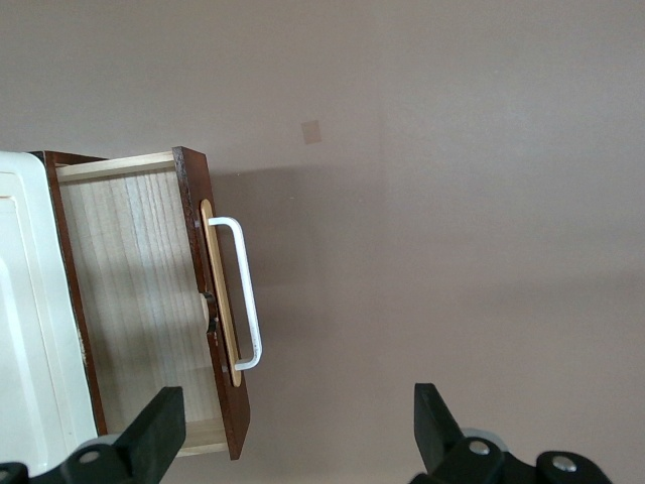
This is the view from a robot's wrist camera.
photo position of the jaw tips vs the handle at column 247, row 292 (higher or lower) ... Lower.
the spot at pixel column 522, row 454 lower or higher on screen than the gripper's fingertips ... Lower.
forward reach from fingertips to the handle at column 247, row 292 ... 25.2 centimeters.
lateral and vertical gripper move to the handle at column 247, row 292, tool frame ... Left: 7.0 centimeters and down: 3.8 centimeters.
